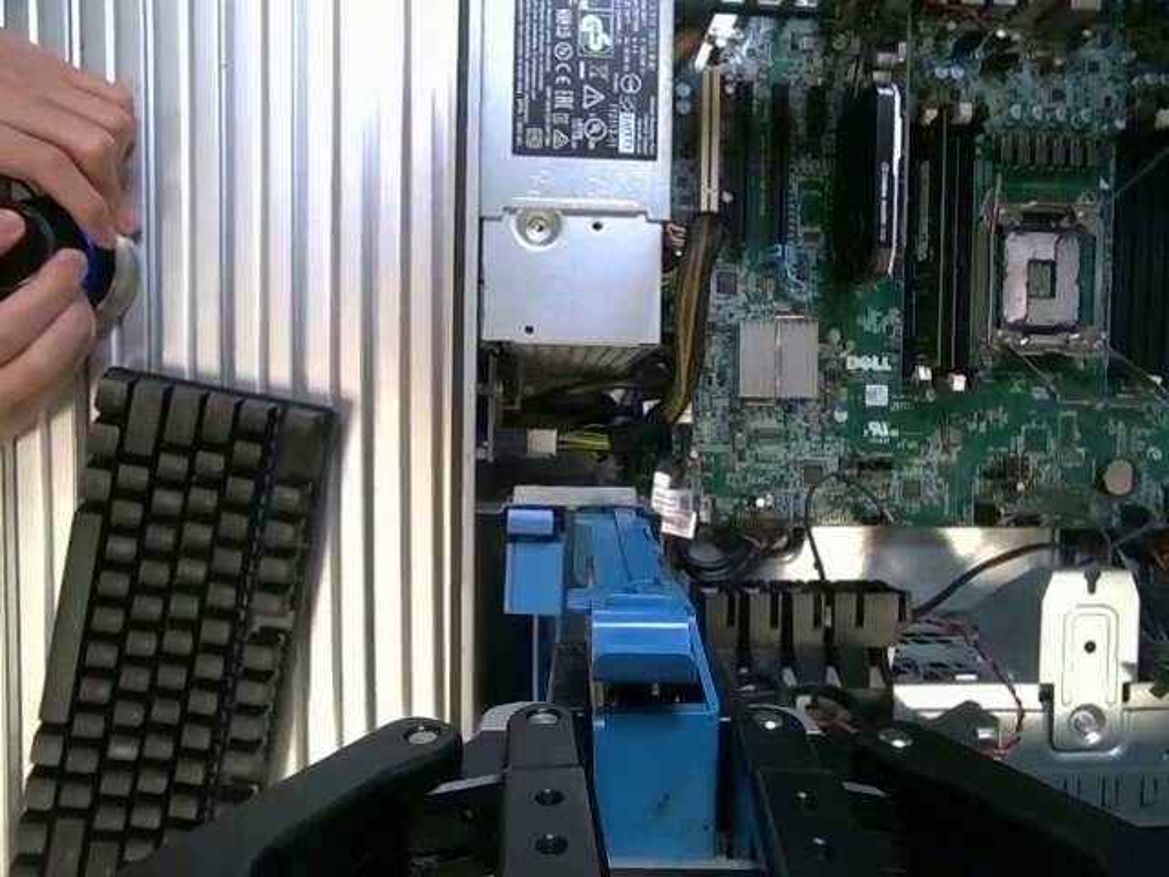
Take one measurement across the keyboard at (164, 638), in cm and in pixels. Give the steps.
True size ~ 12.3 cm
Edge pixels: (56, 619), (289, 662)
Size in pixels = sqrt((289 - 56)**2 + (662 - 619)**2) = 237 px
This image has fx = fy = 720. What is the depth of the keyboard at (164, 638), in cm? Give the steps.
Depth = focal length * true size / size in pixels = 720 * 12.3 / 237 = 37.4 cm
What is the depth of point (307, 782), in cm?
8.9
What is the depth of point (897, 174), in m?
0.334
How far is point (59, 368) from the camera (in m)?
0.359
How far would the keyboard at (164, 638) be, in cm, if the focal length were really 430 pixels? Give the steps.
Depth = focal length * true size / size in pixels = 430 * 12.3 / 237 = 22.3 cm
